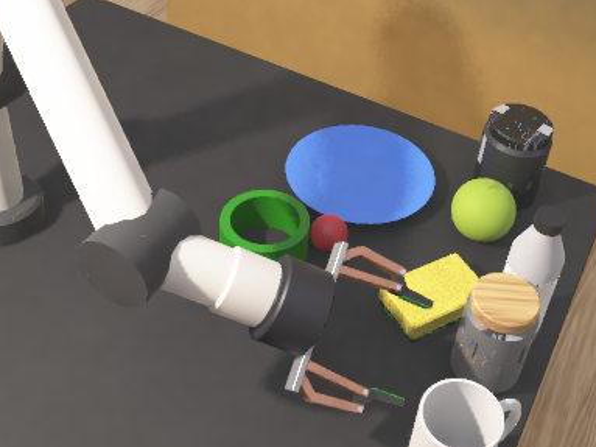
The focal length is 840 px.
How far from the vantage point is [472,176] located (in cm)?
104.6

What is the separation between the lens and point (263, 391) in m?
0.834

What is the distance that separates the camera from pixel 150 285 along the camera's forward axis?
664 millimetres

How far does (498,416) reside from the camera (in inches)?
28.06

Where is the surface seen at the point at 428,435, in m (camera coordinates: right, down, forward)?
(0.108, 0.173, 0.692)

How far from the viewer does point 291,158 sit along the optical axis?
41.52 inches

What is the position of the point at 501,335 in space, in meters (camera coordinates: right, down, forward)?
(0.191, 0.105, 0.775)

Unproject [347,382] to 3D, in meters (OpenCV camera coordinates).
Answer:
(0.045, 0.137, 0.737)

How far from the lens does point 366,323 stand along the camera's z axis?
89.9 centimetres

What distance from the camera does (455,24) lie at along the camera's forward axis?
1.278 metres

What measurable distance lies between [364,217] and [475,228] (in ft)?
0.433

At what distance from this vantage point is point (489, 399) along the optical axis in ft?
2.376

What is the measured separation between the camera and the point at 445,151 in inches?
43.81

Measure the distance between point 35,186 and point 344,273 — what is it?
1.342ft

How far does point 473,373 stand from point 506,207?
0.721 feet
